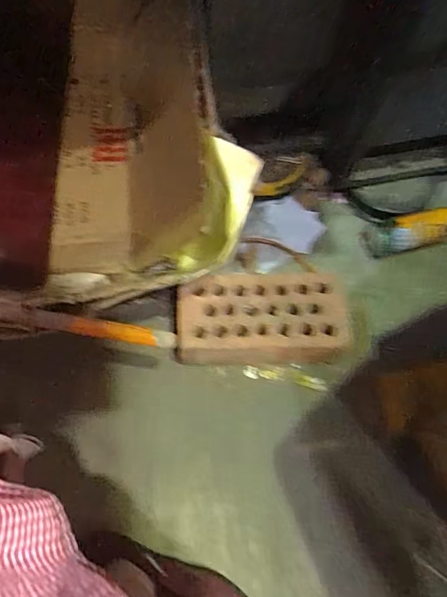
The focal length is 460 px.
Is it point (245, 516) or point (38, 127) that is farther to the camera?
point (38, 127)

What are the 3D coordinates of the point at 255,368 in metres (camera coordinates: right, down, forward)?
(0.047, 0.104, 0.693)

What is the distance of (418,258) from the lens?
920mm

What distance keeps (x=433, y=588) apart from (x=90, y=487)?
47.3 cm

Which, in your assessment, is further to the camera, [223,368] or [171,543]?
[223,368]

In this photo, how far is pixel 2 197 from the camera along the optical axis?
715 millimetres

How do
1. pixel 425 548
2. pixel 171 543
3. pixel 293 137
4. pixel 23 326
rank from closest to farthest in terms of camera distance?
pixel 23 326
pixel 171 543
pixel 425 548
pixel 293 137

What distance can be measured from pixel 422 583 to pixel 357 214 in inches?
24.87

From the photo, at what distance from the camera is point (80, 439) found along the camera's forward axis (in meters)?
0.64

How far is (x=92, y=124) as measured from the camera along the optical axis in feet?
2.46

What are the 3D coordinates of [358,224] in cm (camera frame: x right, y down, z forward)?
(27.8, -15.4, 95.8)

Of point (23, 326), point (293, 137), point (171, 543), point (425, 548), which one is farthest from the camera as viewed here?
point (293, 137)

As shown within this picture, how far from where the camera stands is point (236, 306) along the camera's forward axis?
0.65 meters

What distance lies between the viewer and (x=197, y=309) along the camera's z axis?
64.4 cm

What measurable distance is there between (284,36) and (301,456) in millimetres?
672

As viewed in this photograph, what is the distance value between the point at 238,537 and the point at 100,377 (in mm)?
285

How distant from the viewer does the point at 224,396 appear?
68.2 cm

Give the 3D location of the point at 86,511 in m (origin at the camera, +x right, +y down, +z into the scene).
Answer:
(-0.181, 0.280, 0.607)

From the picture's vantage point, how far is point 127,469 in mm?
635

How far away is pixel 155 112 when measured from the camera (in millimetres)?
743

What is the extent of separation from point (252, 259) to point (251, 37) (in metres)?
0.40

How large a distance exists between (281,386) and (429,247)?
456 mm

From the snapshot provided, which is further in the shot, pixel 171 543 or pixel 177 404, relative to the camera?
pixel 177 404
